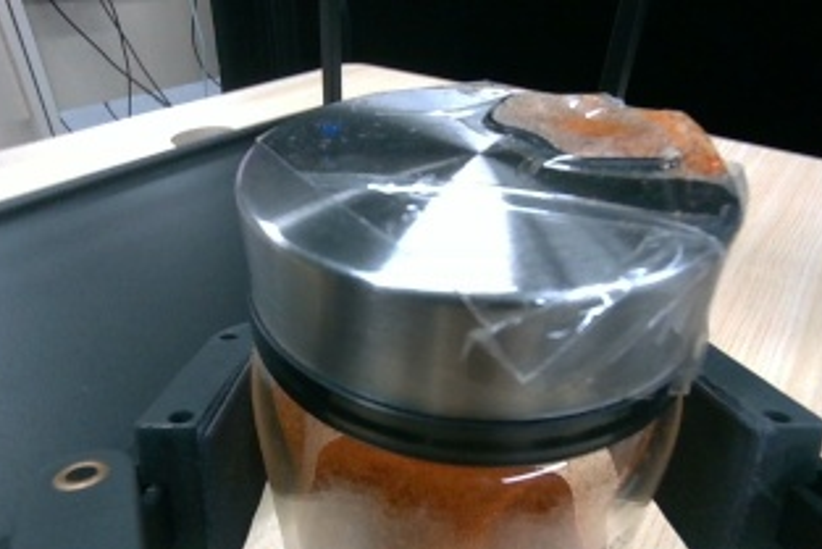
1. The lid near (489, 227) less wide than 2.2 cm? True or false?
false
2. How far into the scene is the lid near (489, 227), counting from the camera?
6.0 cm
